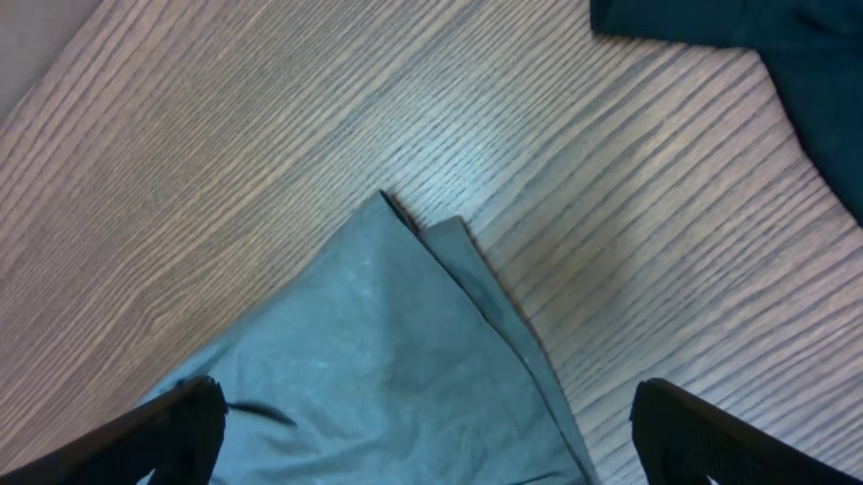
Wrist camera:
Give the horizontal offset in the image from the fingertips to the dark cloth at column 804, row 33. I need it in cm.
Right by 17.9 centimetres
How far in front of the tool tip does the dark cloth at column 804, row 33 sit along the gripper's pointing direction, ignoring sideways offset? I need it in cm.
Approximately 16.0 centimetres
In the wrist camera, up or down from the end effector centerline, how far is the dark cloth at column 804, row 33? I need it in cm.
Up by 7.5 centimetres
